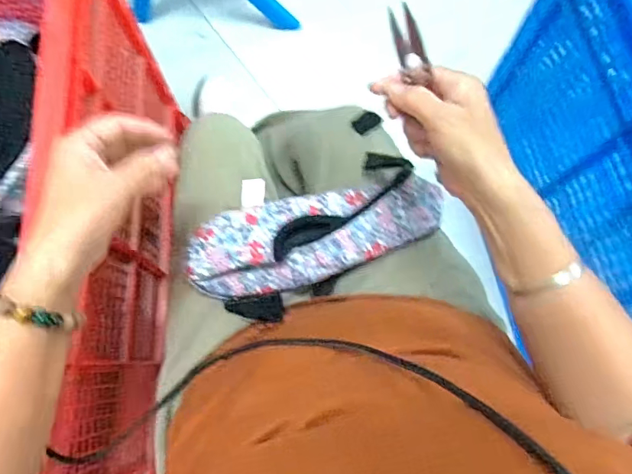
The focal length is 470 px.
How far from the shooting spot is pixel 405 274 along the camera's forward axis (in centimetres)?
49.7

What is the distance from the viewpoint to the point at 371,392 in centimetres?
29.0

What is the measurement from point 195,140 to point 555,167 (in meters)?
0.503

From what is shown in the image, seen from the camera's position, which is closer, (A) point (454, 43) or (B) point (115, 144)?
(B) point (115, 144)

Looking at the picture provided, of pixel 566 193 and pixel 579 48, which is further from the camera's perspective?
pixel 566 193

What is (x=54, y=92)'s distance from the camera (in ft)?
1.398

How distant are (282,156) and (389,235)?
241 millimetres

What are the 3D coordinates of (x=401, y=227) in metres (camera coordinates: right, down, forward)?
(0.090, -0.010, 0.493)

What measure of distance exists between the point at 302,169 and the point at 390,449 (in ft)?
1.453

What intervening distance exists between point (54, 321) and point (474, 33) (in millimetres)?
1424

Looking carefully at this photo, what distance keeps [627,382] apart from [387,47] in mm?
1343

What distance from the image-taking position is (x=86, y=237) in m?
0.294

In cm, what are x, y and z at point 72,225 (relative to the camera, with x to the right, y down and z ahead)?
(-14.8, -0.7, 28.5)

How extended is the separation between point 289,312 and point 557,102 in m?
0.483

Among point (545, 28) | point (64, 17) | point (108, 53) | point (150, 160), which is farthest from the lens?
point (545, 28)

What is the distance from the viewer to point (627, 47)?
521 millimetres

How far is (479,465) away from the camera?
0.719 feet

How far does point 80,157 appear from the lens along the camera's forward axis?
0.306m

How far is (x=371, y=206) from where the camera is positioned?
0.482 m

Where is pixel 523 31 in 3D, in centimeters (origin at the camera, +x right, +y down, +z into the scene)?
(30.4, -30.2, 69.7)

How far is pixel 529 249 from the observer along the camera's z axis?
1.128 ft

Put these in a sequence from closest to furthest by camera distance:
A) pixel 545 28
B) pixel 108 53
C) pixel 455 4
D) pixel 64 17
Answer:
pixel 64 17 → pixel 108 53 → pixel 545 28 → pixel 455 4

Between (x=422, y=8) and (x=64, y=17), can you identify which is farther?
(x=422, y=8)
